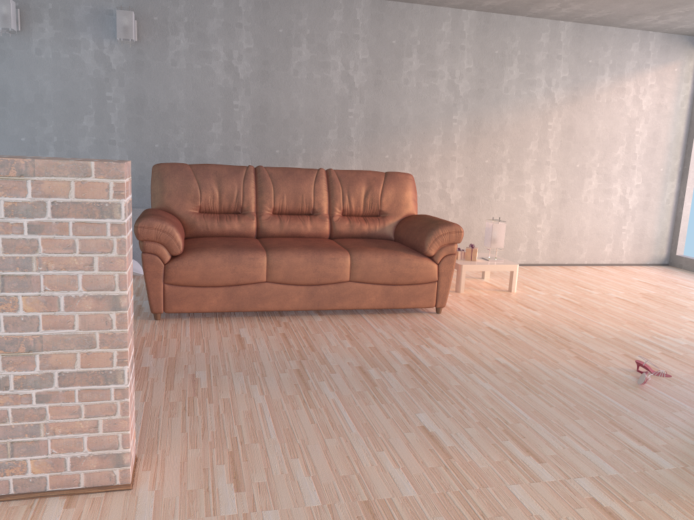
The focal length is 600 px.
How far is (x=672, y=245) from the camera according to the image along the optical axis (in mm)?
6761

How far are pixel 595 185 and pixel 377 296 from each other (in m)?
3.48

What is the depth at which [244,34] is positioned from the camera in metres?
5.22

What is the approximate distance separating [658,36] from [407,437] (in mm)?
5719

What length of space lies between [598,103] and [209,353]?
4.93 meters

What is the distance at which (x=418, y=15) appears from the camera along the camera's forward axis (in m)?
5.57

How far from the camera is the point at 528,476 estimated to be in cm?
217

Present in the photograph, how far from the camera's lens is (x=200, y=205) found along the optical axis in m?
4.39

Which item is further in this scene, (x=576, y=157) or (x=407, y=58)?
(x=576, y=157)

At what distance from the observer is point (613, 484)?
2144 mm

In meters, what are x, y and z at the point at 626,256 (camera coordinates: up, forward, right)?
(0.04, 6.66, 3.10)

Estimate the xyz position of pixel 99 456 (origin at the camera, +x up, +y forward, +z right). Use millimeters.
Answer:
(-629, 1921, -790)

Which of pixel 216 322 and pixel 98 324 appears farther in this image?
pixel 216 322

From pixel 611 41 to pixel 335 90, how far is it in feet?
9.63

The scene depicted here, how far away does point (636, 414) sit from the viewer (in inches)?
108

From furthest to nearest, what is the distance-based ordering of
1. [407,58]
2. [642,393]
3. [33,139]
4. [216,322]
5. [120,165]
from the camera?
1. [407,58]
2. [33,139]
3. [216,322]
4. [642,393]
5. [120,165]

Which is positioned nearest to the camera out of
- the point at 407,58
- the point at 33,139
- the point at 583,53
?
the point at 33,139

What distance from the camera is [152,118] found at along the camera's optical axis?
17.0 feet

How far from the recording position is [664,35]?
6254 mm

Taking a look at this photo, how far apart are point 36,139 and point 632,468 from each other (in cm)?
488

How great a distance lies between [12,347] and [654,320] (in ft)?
13.7

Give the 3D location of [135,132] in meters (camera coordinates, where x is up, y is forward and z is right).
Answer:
(1.10, 5.16, -1.81)

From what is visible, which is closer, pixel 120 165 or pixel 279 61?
pixel 120 165
